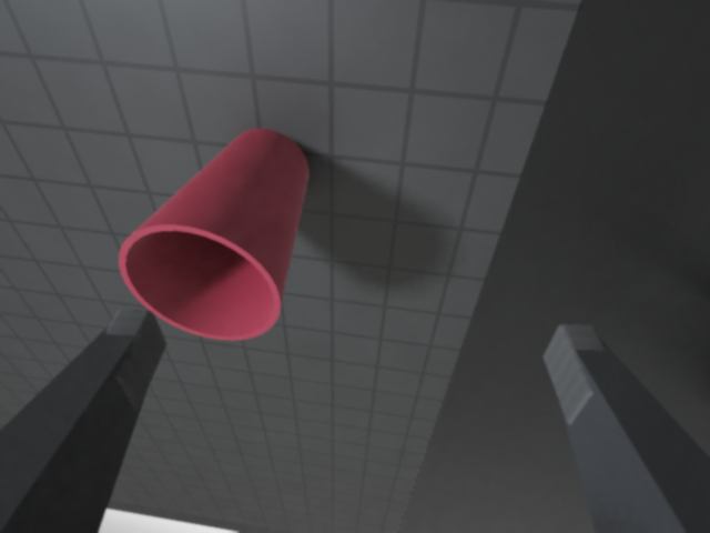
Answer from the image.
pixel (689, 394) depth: 166cm.
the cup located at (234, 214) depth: 19cm.
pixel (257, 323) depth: 22cm.
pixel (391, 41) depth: 22cm.
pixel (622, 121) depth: 100cm.
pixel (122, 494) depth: 85cm.
